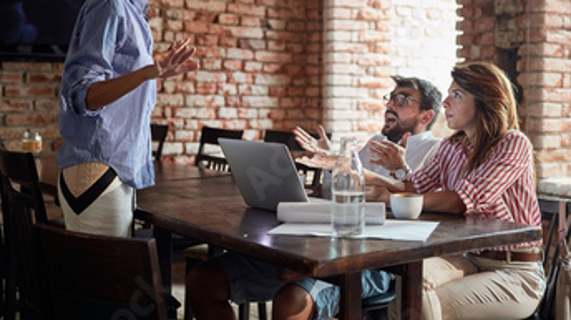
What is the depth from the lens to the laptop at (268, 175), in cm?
233.6
